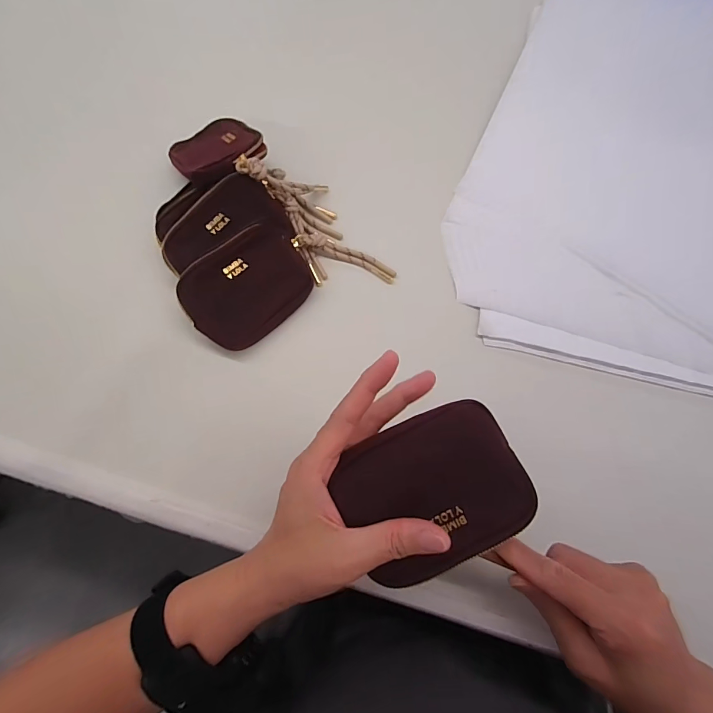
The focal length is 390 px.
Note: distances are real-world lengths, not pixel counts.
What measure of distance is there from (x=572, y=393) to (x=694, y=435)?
166mm

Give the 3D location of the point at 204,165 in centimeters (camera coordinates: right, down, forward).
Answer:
(-14.5, -18.1, 36.6)

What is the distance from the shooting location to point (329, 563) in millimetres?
214

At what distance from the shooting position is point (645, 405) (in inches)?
15.01

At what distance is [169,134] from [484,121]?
1.689 ft

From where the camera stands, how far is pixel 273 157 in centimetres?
49.9

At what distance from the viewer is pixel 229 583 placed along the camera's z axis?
0.232 metres

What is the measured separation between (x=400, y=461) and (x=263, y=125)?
512 millimetres

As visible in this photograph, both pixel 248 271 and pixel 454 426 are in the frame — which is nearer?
pixel 454 426

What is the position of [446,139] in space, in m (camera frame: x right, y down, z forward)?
(0.107, -0.257, 0.457)

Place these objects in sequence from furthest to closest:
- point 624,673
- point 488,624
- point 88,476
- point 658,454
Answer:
point 658,454, point 88,476, point 488,624, point 624,673

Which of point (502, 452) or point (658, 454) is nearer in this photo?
point (502, 452)

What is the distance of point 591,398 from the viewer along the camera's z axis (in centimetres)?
37.1

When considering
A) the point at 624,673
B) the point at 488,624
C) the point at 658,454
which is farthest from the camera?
the point at 658,454

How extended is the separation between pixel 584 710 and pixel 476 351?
0.938 ft

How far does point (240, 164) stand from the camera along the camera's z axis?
1.191ft

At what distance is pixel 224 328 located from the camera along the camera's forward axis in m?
0.355

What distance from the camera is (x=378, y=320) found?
1.254 ft

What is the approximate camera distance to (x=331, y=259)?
394mm

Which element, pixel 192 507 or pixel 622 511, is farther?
pixel 622 511

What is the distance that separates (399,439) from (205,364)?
20.9cm

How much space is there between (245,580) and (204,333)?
0.697 ft

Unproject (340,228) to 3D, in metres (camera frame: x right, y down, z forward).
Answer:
(-0.017, -0.137, 0.414)
